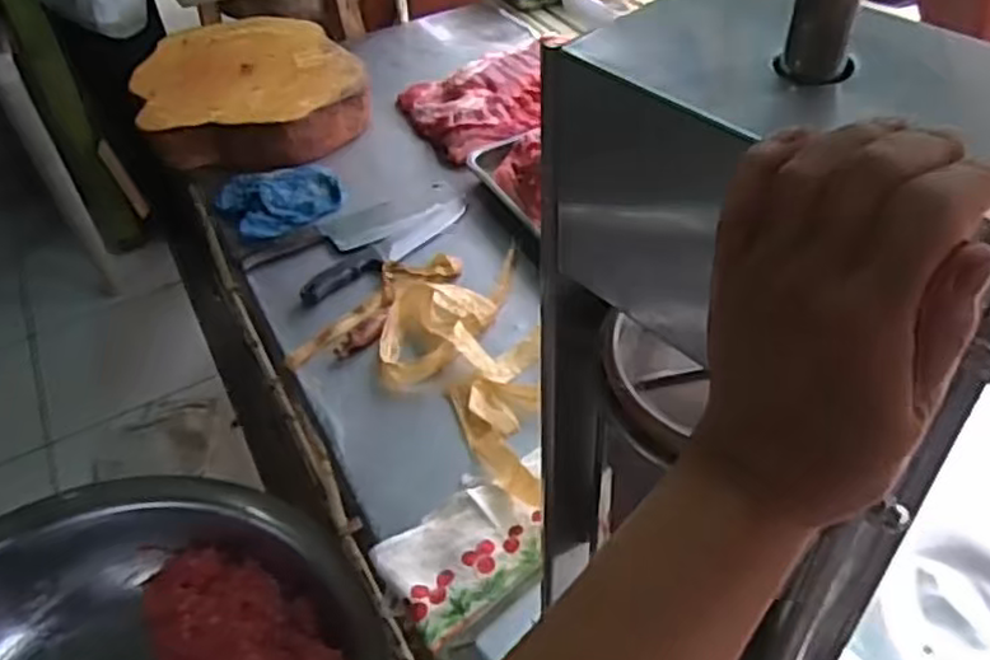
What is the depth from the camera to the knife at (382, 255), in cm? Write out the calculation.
Opposite edges: (299, 305), (464, 204)
Actual size across the view ≈ 28.2 cm
Apparent size = sqrt((464 - 299)^2 + (305 - 204)^2) = 193 px
Focal length ≈ 820 px
Depth = focal length * actual size / apparent size = 820 * 28.2 / 193 = 119.8 cm
